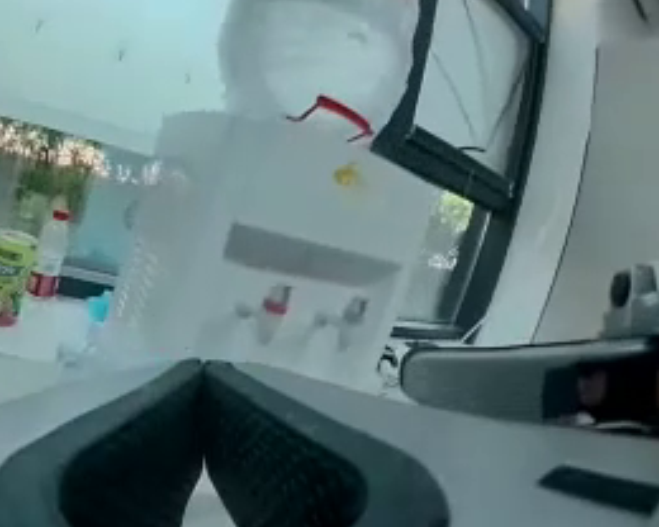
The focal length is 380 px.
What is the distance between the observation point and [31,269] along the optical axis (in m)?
0.549

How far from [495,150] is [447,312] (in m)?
0.756

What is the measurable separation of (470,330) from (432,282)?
34.4cm

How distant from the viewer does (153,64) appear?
754mm

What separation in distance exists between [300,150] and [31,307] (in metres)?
0.670

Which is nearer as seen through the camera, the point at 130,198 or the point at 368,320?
the point at 368,320

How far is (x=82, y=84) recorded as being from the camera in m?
0.667

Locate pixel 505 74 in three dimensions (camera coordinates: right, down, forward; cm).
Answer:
(82.5, -78.2, 160.2)

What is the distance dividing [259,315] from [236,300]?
37mm

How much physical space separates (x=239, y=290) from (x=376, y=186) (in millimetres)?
178

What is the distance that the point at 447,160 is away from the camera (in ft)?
4.643

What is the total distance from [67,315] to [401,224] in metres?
0.676

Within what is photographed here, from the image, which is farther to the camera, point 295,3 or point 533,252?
point 533,252

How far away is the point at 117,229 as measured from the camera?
836 millimetres

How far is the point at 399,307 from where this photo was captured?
51.1 centimetres

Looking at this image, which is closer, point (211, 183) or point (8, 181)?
point (211, 183)

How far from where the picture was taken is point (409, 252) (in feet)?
1.556

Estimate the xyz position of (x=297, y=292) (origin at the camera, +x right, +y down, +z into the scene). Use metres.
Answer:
(-0.034, 0.033, 0.438)

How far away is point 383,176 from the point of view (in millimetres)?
412

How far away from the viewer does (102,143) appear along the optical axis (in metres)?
0.742

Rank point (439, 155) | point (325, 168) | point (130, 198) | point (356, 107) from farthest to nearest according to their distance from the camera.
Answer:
point (439, 155) → point (130, 198) → point (356, 107) → point (325, 168)

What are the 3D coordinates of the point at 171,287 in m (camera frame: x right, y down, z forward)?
(-0.147, 0.027, 0.345)

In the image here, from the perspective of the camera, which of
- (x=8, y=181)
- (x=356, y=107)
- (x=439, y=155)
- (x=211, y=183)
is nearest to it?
(x=211, y=183)
